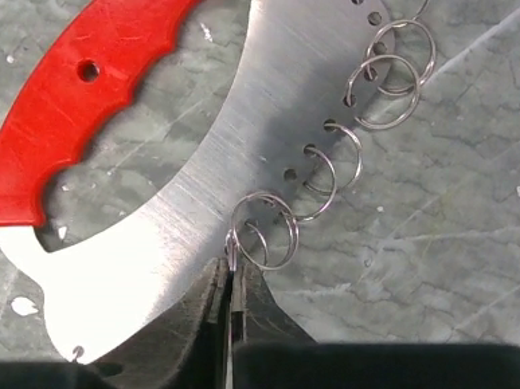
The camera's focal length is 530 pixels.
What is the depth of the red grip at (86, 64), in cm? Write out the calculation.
Actual span ≈ 2.9 cm
Endpoints: (56, 40), (129, 99)
Apparent span = √((129 − 56)² + (99 − 40)²) = 94 px
Depth = focal length × actual span ÷ apparent span = 530 × 2.9 ÷ 94 = 16.4 cm
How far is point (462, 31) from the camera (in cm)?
17.0
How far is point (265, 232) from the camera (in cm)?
17.5
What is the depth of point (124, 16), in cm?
16.4
